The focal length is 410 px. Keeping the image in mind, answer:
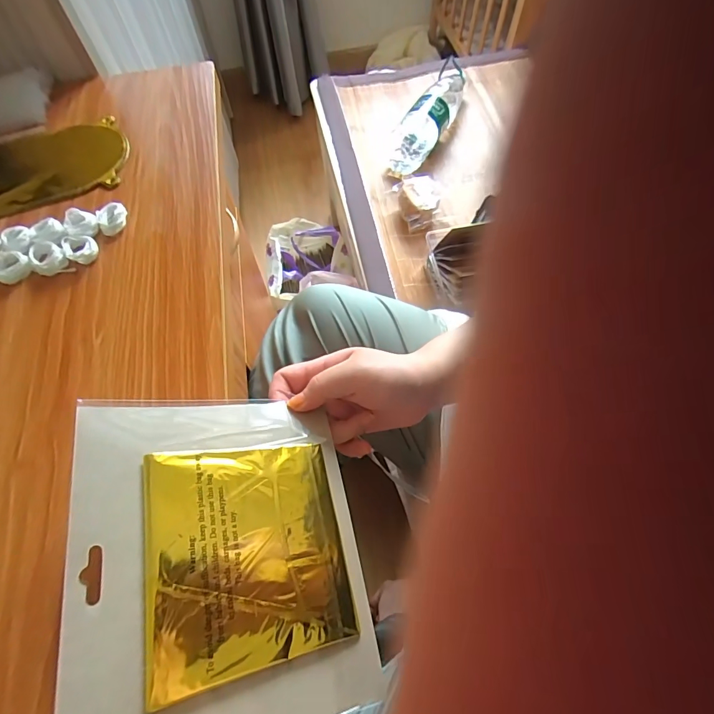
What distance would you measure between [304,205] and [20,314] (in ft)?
4.960

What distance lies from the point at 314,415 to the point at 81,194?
0.327 metres

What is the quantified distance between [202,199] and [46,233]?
139mm

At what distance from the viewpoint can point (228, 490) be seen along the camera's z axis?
0.252 m

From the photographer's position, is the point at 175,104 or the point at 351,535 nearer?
the point at 351,535

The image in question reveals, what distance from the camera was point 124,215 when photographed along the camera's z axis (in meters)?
0.383

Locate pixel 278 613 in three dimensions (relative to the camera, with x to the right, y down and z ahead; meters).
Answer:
(-0.046, 0.147, 0.227)

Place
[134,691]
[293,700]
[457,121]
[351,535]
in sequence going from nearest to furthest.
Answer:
[134,691] → [293,700] → [351,535] → [457,121]

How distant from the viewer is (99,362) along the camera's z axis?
1.027 ft

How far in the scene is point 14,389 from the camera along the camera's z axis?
0.302 m

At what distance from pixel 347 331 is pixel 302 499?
24.4 cm

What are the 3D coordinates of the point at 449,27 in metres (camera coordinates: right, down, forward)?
(0.311, -1.121, 1.465)

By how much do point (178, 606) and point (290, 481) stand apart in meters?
0.093

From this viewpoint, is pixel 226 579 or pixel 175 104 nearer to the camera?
pixel 226 579

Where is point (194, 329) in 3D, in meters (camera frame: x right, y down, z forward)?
(-0.130, -0.021, 0.324)

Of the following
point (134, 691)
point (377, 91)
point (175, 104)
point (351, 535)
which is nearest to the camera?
point (134, 691)

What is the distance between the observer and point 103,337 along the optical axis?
324 mm

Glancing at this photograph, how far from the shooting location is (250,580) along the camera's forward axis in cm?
23.0

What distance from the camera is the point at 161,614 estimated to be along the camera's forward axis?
205 mm

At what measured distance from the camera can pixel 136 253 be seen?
1.195 feet

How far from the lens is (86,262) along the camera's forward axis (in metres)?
0.359

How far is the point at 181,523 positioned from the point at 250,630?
2.77 inches

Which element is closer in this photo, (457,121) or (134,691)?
(134,691)
